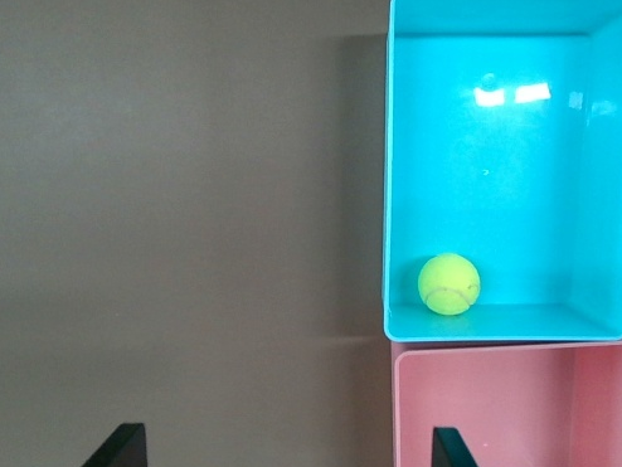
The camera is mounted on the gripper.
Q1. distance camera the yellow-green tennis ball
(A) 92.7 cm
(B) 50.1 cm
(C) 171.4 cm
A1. (B) 50.1 cm

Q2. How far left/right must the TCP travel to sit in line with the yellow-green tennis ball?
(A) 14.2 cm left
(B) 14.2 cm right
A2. (B) 14.2 cm right

